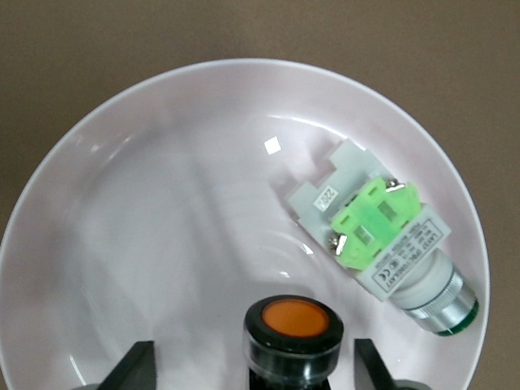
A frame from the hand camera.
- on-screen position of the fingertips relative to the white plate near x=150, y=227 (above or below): below
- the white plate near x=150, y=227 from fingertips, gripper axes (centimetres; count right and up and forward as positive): -3.9, +5.7, -1.5
